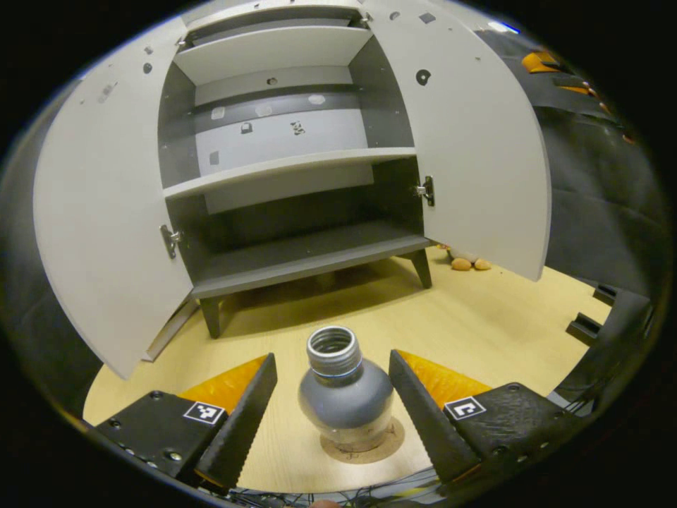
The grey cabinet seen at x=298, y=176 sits 54.4 cm from the camera.
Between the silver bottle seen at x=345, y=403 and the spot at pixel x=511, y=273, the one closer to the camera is the silver bottle seen at x=345, y=403.
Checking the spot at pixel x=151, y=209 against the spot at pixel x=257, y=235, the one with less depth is the spot at pixel x=151, y=209.
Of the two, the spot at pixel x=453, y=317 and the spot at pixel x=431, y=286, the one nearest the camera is the spot at pixel x=453, y=317.
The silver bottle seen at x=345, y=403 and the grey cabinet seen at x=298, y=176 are 55.8 cm apart.
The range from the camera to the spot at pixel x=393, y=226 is 48.9 cm.
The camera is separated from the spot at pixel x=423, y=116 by 29.3 cm.
